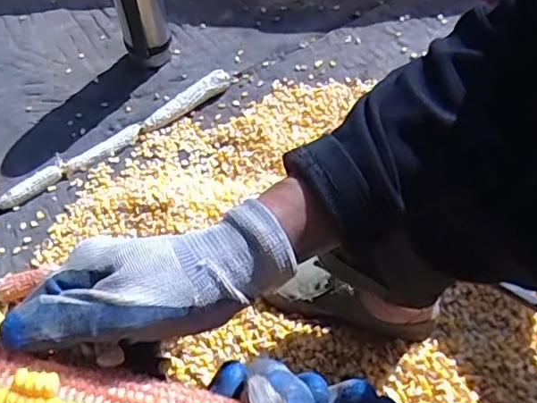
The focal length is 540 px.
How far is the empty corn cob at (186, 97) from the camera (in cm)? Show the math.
Edge pixels: (141, 128), (230, 75)
Actual size ≈ 19.7 cm
Apparent size = √((230 - 141)² + (128 - 75)²) = 104 px
Distance from the camera = focal length · actual size / apparent size = 540 · 19.7 / 104 = 102.3 cm
